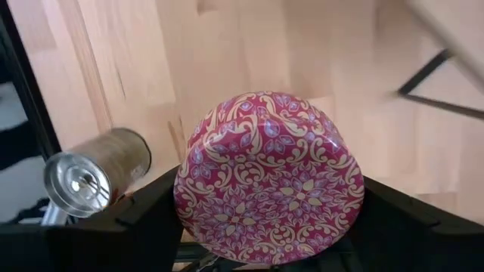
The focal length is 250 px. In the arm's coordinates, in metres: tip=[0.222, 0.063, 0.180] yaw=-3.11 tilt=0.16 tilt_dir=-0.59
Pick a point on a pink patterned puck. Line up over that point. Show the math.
Pink patterned puck: pixel (269, 177)
Where the gripper would land: (265, 176)
Gap right in the picture ≈ 0.002 m
Gap up in the picture ≈ 0.014 m
Picture right, in the arm's axes = (cos(yaw), sin(yaw)) = (cos(-3.11), sin(-3.11)) = (-1.000, -0.032)
Picture up, in the arm's axes = (-sin(yaw), cos(yaw)) = (0.032, -1.000)
Move = gap right × picture right + gap up × picture up = 0.002 × (-1.000, -0.032) + 0.014 × (0.032, -1.000) = (-0.002, -0.014) m
Target = tip + move = (0.222, 0.063) + (-0.002, -0.014) = (0.220, 0.049) m
Length of the move = √((-0.002)² + (-0.014)²) = 0.014 m
Lined up already (within 0.02 m)? 0.014 < 0.02, so yes
